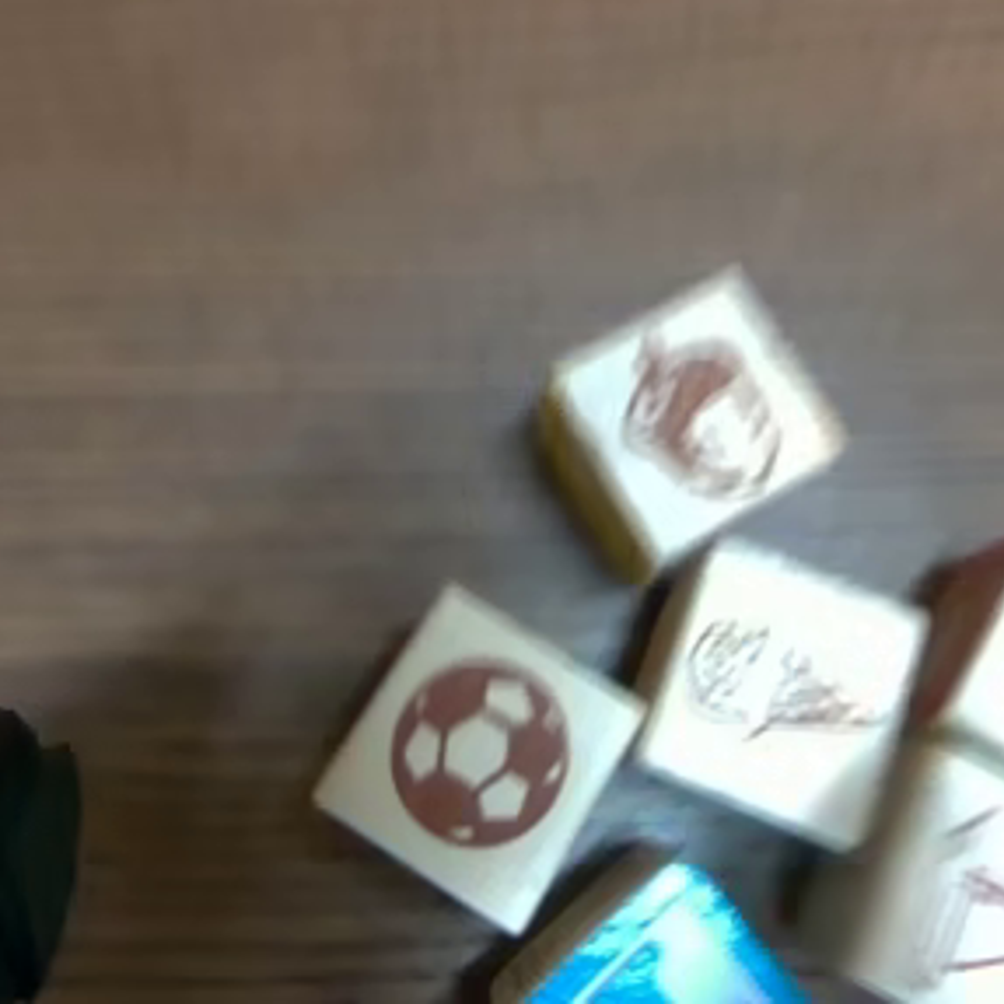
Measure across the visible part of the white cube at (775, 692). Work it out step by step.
Actual span ≈ 3.0 cm
Edges: (735, 801), (820, 575)
Apparent span = √((820 − 735)² + (801 − 575)²) = 241 px
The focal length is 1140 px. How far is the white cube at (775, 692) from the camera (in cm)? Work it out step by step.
Distance from the camera = focal length × actual span ÷ apparent span = 1140 × 3.0 ÷ 241 = 14.2 cm
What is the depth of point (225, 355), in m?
0.182
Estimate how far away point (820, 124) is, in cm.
20.4
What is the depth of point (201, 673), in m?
0.167
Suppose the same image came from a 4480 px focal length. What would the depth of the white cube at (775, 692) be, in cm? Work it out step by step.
Distance from the camera = focal length × actual span ÷ apparent span = 4480 × 3.0 ÷ 241 = 55.8 cm
